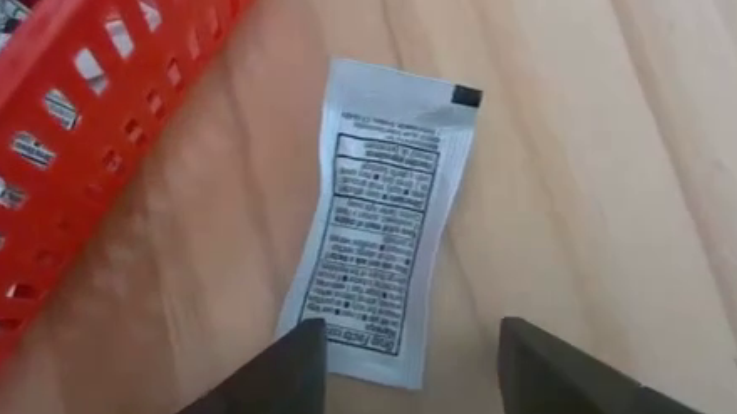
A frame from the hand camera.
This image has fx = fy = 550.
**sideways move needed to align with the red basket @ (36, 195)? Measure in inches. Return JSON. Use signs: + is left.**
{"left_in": 2.4}

